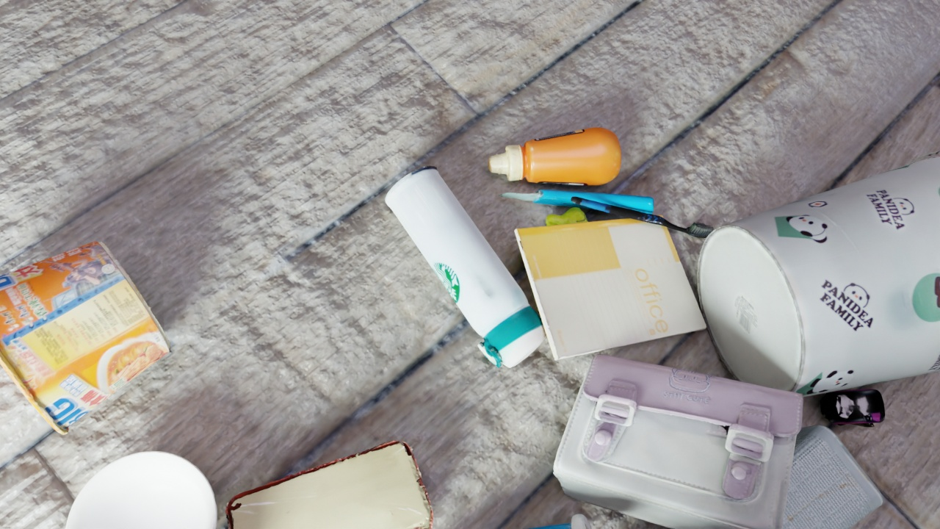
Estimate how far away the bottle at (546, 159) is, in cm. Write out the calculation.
Edges: (489, 158), (621, 158)
True size parallel to the image plane ≈ 15.2 cm
Size in pixels = 621 − 489 = 132 px
Focal length ≈ 670 px
Distance = focal length × true size ÷ size in pixels = 670 × 15.2 ÷ 132 = 77.2 cm
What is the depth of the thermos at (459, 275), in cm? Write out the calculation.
Edges: (407, 173), (525, 358)
True size parallel to the image plane ≈ 23.0 cm
Size in pixels = √((525 − 407)² + (358 − 173)²) = 219 px
Distance = focal length × true size ÷ size in pixels = 670 × 23.0 ÷ 219 = 70.4 cm
